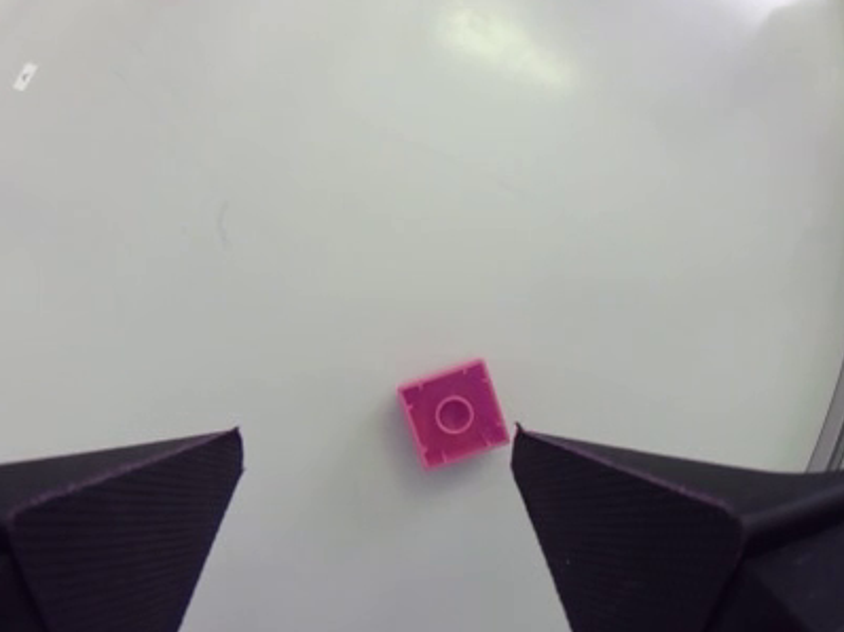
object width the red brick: 33 mm
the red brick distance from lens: 164 mm
